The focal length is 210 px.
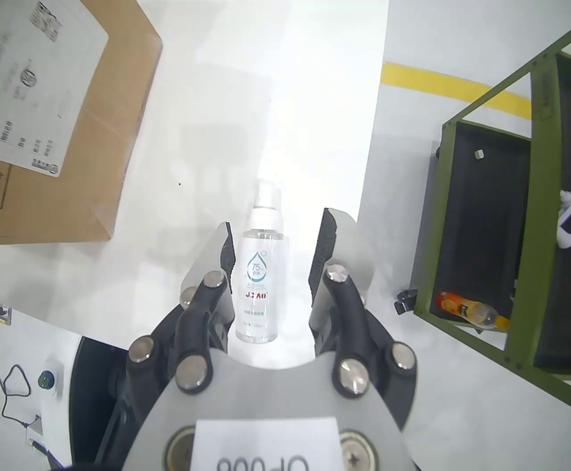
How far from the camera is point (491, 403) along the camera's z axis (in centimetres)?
77.5

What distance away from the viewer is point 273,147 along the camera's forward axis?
9.03 inches

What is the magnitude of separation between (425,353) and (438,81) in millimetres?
1122

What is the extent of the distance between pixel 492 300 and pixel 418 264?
25.9 centimetres

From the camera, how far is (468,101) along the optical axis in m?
0.859

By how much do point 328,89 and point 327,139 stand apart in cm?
5.7

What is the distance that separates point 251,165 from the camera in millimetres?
229

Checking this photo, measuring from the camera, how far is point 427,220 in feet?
2.713

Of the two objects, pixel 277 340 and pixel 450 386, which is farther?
pixel 450 386

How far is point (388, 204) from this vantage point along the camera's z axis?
0.852 metres

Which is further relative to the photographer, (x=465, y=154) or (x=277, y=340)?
(x=465, y=154)

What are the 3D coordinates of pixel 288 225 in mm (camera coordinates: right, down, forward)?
(7, 1, 227)

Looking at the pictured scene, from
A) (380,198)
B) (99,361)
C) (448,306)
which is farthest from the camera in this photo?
(380,198)

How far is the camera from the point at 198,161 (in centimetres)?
23.1

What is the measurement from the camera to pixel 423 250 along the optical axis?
32.30 inches

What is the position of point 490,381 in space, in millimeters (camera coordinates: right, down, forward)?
(859, 653, 784)

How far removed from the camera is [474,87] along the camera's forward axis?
0.862 m

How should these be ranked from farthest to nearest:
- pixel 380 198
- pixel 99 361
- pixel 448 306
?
pixel 380 198, pixel 448 306, pixel 99 361

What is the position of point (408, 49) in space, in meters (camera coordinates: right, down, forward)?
(0.545, -0.753, 0.875)

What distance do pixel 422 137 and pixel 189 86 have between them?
3.098ft

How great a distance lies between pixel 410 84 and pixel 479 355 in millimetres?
1152

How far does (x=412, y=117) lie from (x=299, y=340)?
1.002 meters

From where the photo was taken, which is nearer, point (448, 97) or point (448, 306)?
point (448, 306)
